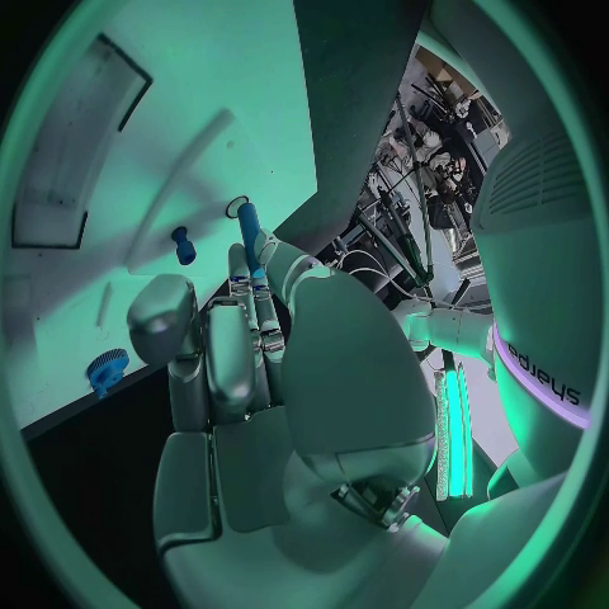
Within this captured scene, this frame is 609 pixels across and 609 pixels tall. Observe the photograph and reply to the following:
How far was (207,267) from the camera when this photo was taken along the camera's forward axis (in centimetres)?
17.5

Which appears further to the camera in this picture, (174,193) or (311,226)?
(311,226)

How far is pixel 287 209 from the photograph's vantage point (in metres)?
0.211

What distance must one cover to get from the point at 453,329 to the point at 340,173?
40.2cm

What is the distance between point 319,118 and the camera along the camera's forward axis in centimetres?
11.3

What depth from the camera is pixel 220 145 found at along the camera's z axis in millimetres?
76

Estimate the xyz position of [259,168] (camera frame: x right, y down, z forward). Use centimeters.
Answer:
(-3.2, -8.6, 11.8)

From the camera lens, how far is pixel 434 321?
0.375 meters

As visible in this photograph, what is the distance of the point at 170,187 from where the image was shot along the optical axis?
0.074m

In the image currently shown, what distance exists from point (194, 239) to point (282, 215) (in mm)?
123

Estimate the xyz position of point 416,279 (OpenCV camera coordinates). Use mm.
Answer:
(474, -77, 596)

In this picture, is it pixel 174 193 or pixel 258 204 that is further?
pixel 258 204

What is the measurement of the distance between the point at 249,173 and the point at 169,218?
64mm

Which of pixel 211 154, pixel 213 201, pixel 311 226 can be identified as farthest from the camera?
pixel 311 226

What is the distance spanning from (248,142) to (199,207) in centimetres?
4.9

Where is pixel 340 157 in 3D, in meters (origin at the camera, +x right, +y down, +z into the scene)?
(0.053, -0.152, 0.188)

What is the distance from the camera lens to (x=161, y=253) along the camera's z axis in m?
0.103

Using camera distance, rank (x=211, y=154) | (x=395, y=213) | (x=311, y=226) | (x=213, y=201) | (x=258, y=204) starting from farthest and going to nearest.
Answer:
(x=395, y=213), (x=311, y=226), (x=258, y=204), (x=213, y=201), (x=211, y=154)

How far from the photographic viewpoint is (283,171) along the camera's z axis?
14.3cm

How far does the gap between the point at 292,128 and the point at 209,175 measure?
69 mm

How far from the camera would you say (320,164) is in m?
0.174

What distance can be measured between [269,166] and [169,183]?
8.1 centimetres

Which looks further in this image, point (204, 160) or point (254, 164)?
point (254, 164)
